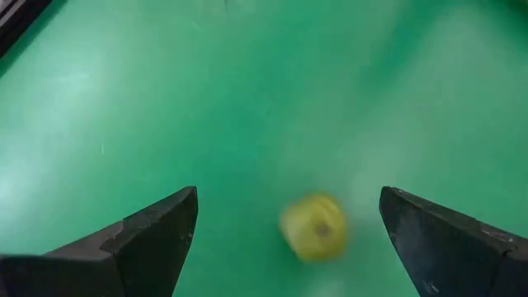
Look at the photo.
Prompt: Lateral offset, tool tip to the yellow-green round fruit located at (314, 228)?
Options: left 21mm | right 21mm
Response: right 21mm

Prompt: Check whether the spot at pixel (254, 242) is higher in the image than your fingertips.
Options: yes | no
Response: no

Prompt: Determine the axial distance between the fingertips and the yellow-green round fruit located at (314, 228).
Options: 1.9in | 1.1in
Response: 1.9in

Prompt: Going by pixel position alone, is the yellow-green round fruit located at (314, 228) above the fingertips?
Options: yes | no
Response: no

